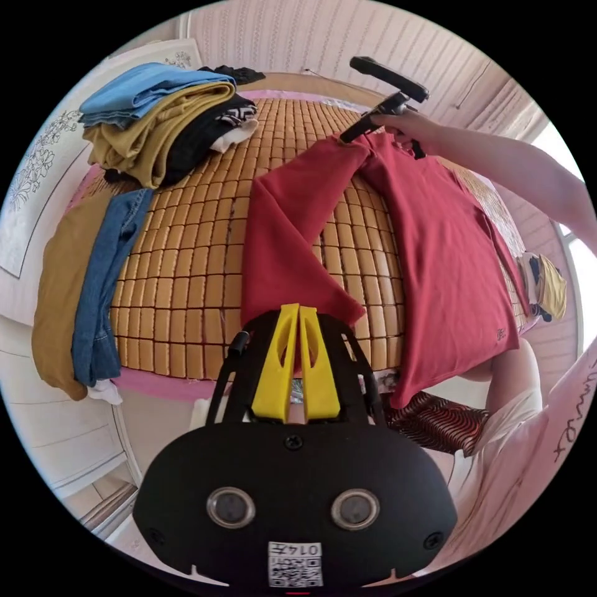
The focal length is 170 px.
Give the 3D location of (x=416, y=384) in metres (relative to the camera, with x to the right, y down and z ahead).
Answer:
(0.168, 0.114, 0.206)

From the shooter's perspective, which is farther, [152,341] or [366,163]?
[366,163]

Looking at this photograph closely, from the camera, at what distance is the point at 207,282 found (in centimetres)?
19.3

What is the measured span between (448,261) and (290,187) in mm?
305

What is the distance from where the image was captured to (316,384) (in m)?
0.071

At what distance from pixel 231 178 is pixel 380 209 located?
0.843ft

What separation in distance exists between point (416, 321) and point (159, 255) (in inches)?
14.45

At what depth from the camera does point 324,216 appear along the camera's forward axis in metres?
0.221

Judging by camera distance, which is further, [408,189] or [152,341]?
[408,189]

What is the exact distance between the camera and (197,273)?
0.195m

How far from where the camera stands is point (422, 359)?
204mm

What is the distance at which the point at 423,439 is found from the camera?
291 mm

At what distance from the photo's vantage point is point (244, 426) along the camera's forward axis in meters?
0.049

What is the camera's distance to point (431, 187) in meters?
0.310

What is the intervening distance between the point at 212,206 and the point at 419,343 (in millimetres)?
352

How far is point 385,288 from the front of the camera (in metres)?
0.222

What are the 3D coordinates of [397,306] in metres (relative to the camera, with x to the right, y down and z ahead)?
(0.133, 0.002, 0.220)

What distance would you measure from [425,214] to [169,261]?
447 millimetres

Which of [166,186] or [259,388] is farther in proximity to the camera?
[166,186]

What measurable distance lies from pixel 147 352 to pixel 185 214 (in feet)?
0.663

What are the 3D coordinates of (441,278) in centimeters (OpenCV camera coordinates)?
(23.7, -4.4, 23.7)

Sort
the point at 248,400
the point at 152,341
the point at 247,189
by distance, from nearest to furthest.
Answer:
the point at 248,400, the point at 152,341, the point at 247,189

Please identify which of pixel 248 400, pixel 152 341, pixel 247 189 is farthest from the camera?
pixel 247 189
